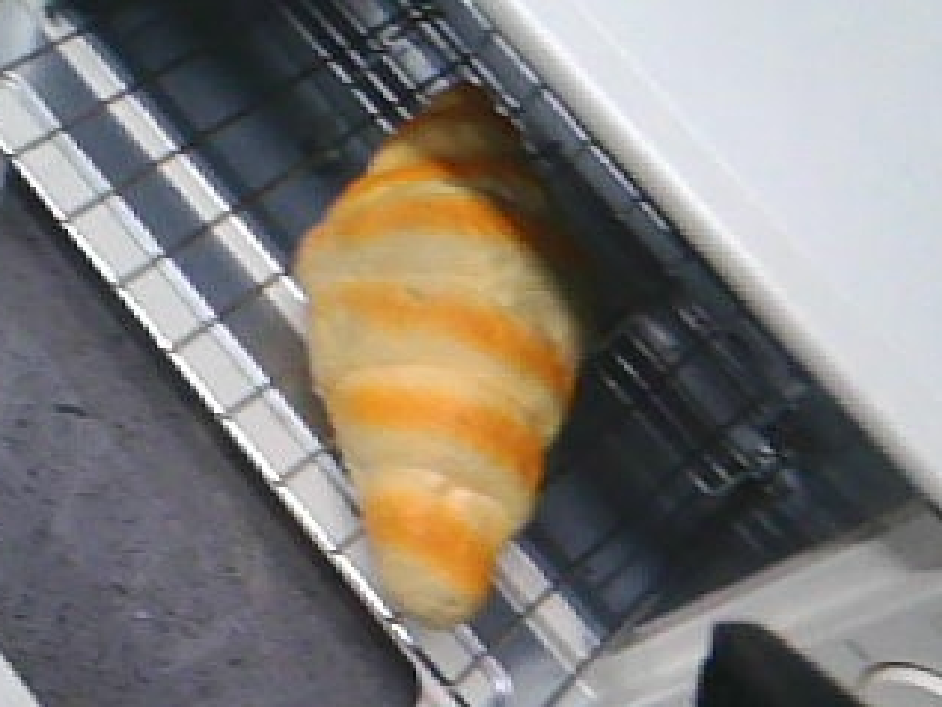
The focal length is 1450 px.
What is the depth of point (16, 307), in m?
0.455
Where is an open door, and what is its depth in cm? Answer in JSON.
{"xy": [72, 649], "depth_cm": 41.5}
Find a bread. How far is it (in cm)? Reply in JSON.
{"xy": [432, 349], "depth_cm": 35.8}
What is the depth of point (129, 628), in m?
0.424
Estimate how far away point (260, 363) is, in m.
0.424
